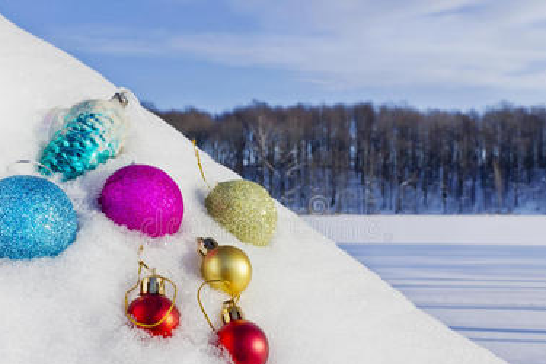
width of the magenta glitter ornament located at x=143, y=200 in scene: 50 millimetres.
the blue glitter ornament located at x=24, y=219 depth: 411 millimetres.
the turquoise pinecone ornament located at x=86, y=137 - width: 39 millimetres.
longest side of the turquoise pinecone ornament located at x=86, y=137: 72 millimetres.
